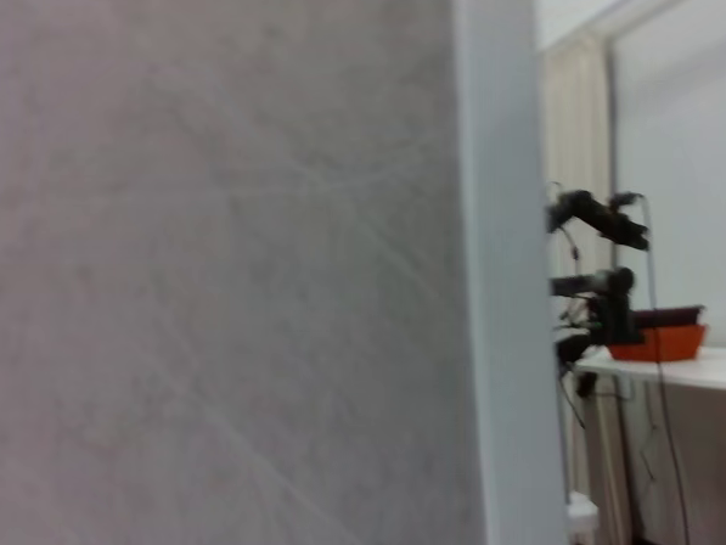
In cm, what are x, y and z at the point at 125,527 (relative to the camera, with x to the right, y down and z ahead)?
(-13.9, 15.0, 43.8)

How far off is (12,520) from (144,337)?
0.124m

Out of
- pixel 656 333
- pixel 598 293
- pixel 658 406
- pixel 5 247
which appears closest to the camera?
pixel 5 247

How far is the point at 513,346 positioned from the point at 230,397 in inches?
7.70

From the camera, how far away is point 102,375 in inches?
17.47

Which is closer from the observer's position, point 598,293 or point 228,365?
point 228,365

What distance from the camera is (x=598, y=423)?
3.350 m

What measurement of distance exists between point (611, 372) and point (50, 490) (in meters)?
2.662

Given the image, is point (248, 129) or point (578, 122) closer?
point (248, 129)

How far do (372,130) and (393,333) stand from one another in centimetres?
13.9

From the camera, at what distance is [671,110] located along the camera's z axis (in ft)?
10.394

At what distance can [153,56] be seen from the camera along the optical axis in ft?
1.541

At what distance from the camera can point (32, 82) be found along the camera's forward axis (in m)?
0.451

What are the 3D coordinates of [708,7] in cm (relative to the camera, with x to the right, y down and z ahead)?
(139.0, -106.5, 298.5)

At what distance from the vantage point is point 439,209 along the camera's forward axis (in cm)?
50.9

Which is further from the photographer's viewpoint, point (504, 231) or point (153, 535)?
point (504, 231)

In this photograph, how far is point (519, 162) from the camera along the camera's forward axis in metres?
0.524

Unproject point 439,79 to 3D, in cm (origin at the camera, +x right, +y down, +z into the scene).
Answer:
(5.4, -13.5, 51.7)

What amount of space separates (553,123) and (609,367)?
3.915 feet

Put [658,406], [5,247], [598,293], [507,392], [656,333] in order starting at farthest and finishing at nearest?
[658,406] → [656,333] → [598,293] → [507,392] → [5,247]

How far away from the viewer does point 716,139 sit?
2.944 meters

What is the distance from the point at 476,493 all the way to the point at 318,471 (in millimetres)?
112

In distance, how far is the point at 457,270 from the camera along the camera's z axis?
1.669 feet
